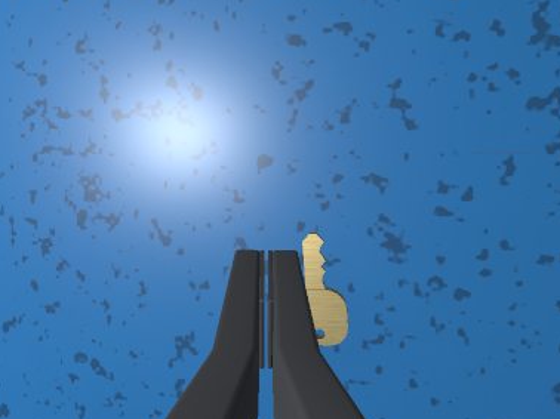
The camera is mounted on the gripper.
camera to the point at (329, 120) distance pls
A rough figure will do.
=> 138 millimetres
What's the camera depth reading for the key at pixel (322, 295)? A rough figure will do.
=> 145 millimetres
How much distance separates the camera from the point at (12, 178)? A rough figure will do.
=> 168 millimetres
